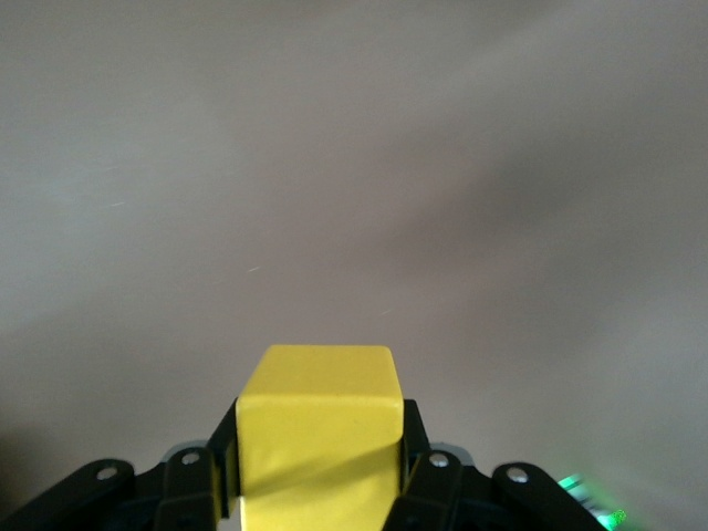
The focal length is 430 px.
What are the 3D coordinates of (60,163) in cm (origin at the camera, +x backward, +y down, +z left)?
(-39.7, -9.7, 27.7)

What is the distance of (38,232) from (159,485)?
0.411 meters

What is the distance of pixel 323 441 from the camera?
0.423 feet

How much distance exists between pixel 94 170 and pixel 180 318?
16.6 cm

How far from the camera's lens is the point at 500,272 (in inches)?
19.17

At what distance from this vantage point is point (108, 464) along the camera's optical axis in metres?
0.112

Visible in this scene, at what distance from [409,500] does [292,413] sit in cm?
4.7

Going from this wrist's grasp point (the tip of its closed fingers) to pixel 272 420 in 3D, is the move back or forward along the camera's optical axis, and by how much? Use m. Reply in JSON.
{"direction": "back", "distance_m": 0.036}

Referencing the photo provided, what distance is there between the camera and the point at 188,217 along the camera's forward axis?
1.398ft

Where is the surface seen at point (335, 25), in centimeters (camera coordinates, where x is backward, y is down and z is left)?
(-39.2, -22.3, 1.9)

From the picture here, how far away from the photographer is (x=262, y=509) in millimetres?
131

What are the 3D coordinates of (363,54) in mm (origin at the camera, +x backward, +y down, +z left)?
(-403, -201, -6)

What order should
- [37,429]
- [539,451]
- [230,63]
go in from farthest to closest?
[539,451], [37,429], [230,63]

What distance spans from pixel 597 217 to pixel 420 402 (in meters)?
0.298

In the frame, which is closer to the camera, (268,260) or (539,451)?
(268,260)

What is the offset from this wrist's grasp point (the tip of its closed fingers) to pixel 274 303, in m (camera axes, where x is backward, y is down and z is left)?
(-0.300, -0.020, 0.078)

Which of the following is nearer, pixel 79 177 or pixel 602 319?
pixel 79 177

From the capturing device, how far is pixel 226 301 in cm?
45.6

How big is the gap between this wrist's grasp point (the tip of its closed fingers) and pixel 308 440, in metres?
0.036

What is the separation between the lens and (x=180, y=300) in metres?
0.449

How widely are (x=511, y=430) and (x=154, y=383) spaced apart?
443mm

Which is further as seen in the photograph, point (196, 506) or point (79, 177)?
point (79, 177)

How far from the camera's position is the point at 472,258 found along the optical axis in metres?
0.478

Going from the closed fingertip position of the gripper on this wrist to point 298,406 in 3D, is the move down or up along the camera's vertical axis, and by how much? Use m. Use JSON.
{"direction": "up", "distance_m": 0.018}

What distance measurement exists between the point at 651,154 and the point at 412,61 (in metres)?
0.287

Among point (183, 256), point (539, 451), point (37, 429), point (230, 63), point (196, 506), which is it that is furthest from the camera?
point (539, 451)

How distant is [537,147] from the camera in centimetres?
45.0
